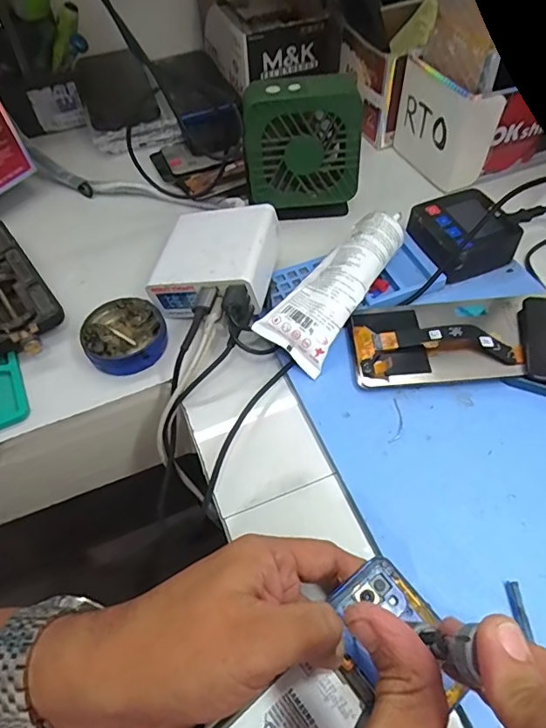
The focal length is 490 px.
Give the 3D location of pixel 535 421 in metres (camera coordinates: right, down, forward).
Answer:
(0.174, 0.038, 0.325)

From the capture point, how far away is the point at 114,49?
0.619 meters

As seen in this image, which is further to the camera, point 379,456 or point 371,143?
point 371,143

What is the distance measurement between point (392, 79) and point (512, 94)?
4.62 inches

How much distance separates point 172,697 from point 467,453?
21.9 centimetres

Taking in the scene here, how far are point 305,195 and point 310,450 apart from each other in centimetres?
24.1

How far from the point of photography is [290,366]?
35.5 centimetres

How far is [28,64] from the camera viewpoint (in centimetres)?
50.6

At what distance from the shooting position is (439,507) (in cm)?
29.7

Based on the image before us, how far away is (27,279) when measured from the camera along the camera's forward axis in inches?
15.50

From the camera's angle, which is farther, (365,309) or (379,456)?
(365,309)

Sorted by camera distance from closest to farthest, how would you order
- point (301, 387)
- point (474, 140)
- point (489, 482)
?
point (489, 482) < point (301, 387) < point (474, 140)

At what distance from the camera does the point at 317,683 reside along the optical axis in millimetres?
231

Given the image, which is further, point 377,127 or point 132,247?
point 377,127

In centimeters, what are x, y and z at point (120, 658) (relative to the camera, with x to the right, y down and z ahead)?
(-6.3, 12.2, 20.3)

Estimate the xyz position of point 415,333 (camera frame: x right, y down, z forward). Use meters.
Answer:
(0.104, -0.022, 0.357)

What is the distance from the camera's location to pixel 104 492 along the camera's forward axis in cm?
43.8

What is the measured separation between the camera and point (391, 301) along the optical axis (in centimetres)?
38.2

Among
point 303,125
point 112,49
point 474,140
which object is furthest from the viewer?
point 112,49

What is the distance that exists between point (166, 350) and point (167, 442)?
0.233 ft

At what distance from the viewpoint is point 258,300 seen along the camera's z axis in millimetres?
366

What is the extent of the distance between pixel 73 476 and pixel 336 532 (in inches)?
8.98
